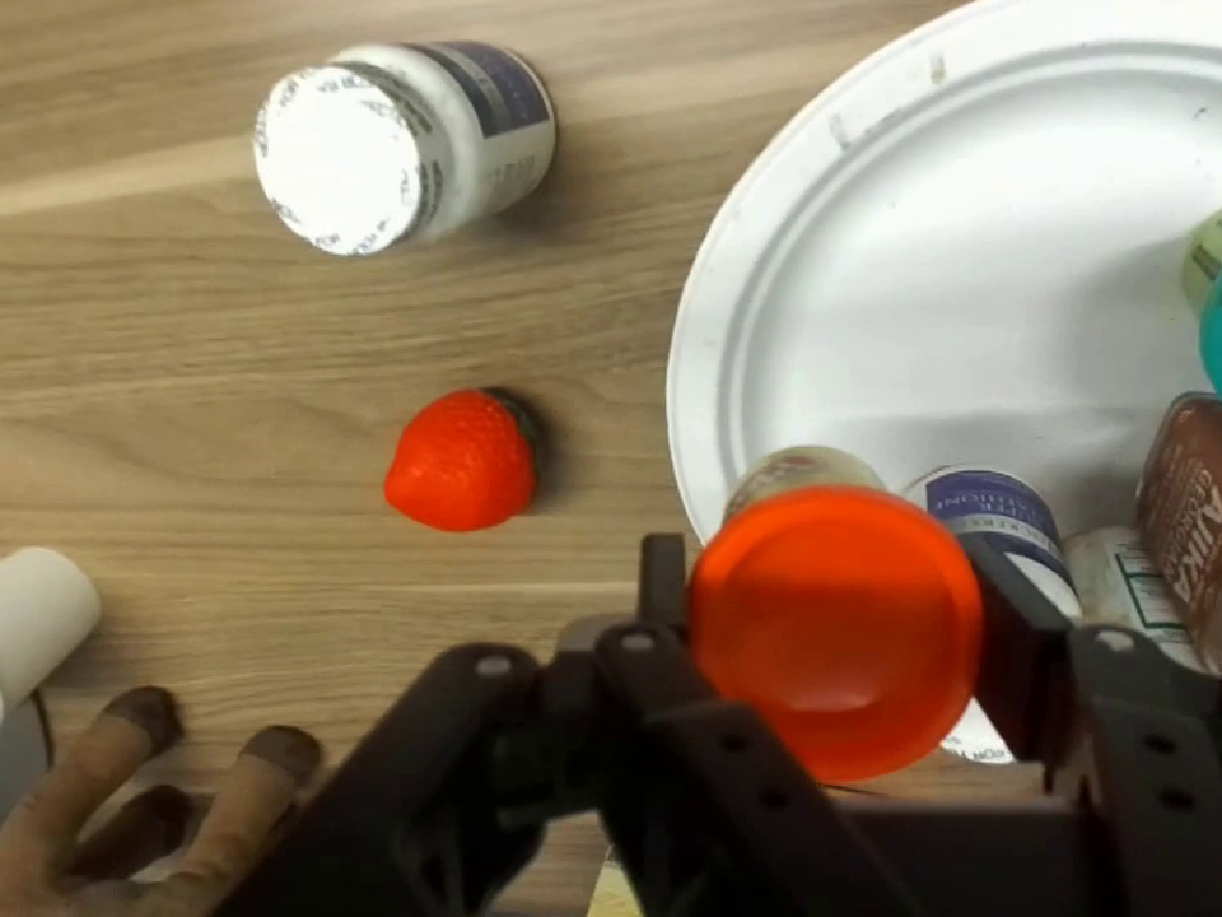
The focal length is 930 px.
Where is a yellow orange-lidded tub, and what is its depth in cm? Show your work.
Location: (836, 656)
Endpoints: (724, 512), (956, 722)
Size in pixels = sqrt((956 - 724)**2 + (722 - 512)**2) = 313 px
Physical size ~ 5.0 cm
Depth = focal length * physical size / size in pixels = 930 * 5.0 / 313 = 14.9 cm
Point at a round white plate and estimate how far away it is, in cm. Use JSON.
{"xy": [938, 256], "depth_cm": 25.6}
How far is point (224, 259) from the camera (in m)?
0.310
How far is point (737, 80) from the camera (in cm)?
25.1
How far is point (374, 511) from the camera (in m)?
0.339
